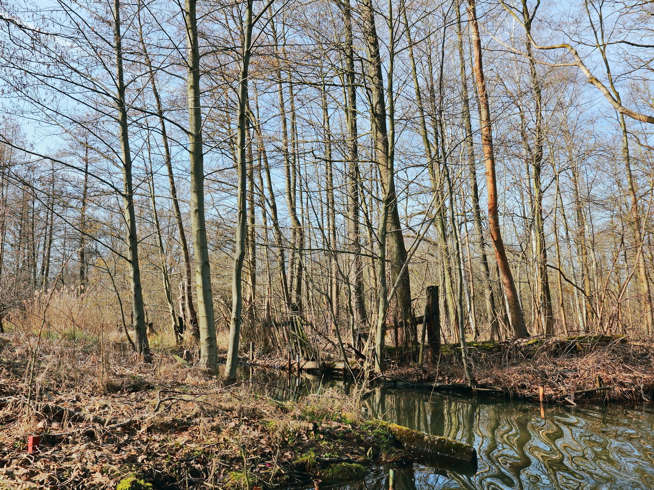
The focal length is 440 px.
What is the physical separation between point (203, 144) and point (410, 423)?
5.17 m

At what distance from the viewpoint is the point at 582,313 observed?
15898 mm

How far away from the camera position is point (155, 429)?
162 inches

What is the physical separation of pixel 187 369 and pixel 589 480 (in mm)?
4811

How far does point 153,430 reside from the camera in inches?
162

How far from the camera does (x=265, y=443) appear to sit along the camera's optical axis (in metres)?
4.25

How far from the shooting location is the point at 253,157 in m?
11.1

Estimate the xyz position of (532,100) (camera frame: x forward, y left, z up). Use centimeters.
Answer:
(1221, -567, 400)

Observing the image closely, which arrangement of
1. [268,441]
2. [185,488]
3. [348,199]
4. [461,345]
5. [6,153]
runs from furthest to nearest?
1. [6,153]
2. [348,199]
3. [461,345]
4. [268,441]
5. [185,488]

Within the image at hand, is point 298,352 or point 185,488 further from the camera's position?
point 298,352

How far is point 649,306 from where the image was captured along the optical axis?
1064 cm

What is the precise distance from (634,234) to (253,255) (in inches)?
397

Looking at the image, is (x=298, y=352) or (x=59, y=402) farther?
(x=298, y=352)

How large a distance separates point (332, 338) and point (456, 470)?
6245 millimetres

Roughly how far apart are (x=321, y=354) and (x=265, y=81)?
6.53 meters

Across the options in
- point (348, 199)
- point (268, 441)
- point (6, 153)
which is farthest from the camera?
point (6, 153)

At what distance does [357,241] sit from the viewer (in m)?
10.1

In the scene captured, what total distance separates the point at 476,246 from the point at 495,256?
2.58m

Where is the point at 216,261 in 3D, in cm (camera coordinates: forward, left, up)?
(1612, 405, -59)

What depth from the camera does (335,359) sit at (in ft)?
35.8

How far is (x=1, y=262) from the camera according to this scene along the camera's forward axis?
17.3 m

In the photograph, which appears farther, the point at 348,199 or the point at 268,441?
the point at 348,199

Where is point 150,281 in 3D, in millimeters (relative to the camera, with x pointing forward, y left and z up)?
(20594, 8213, -1688)
